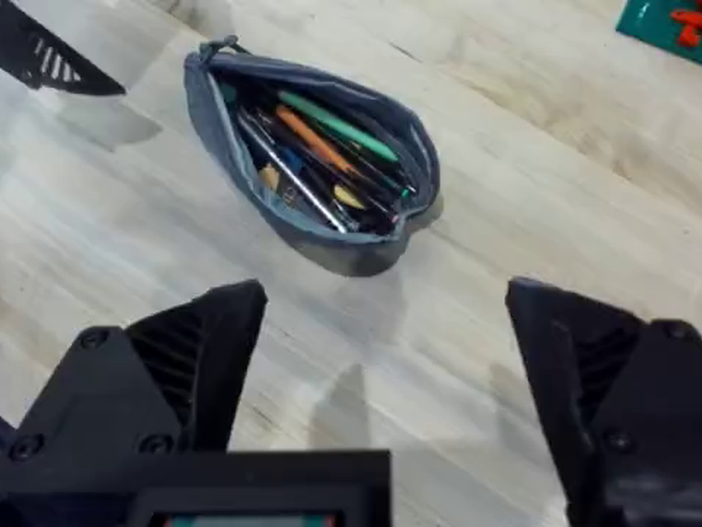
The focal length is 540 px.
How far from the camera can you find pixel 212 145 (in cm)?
46.6

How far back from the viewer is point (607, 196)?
0.449 m

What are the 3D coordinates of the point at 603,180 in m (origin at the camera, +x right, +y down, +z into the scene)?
(0.220, -0.072, 0.453)

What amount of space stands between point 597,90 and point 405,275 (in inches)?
9.77

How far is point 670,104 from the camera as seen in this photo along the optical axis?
0.466 metres

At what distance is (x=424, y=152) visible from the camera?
1.260ft

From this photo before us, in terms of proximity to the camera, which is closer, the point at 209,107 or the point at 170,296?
the point at 209,107

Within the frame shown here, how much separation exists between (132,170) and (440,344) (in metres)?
0.309

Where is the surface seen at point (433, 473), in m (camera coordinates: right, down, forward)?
(0.063, 0.160, 0.408)

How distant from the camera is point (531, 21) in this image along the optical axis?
495 millimetres

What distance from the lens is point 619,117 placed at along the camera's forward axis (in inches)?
18.36

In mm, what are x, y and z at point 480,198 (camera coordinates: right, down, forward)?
(112, -56, 457)

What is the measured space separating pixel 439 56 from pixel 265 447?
1.226 ft

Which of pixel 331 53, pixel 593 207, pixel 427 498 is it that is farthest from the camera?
pixel 331 53

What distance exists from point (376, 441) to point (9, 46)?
384mm

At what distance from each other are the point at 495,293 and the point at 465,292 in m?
0.024

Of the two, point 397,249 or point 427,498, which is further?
point 397,249

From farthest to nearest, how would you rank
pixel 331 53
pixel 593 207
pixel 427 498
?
pixel 331 53 → pixel 593 207 → pixel 427 498

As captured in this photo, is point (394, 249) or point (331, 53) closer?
point (394, 249)

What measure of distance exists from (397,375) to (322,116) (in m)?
0.218

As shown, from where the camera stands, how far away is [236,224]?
46.6cm

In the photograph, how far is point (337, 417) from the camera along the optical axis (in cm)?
42.3

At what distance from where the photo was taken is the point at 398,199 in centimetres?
42.4
